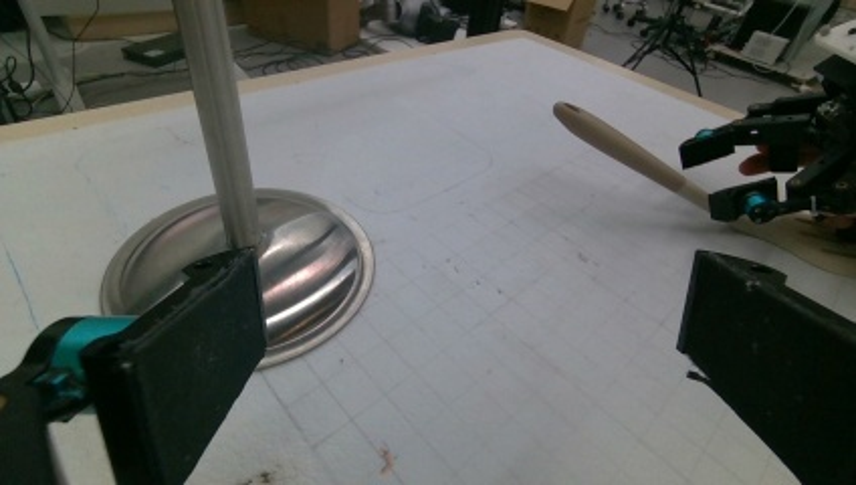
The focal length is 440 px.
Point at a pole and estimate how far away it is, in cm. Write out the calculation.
Position in the image: (217, 112)
Edges: (201, 125), (241, 117)
Apparent size = √((241 − 201)² + (125 − 117)²) = 41 px
Actual size ≈ 1.7 cm
Depth = focal length × actual size ÷ apparent size = 440 × 1.7 ÷ 41 = 18.2 cm
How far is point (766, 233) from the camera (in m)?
0.36
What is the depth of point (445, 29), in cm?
229.7
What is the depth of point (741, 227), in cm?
35.8
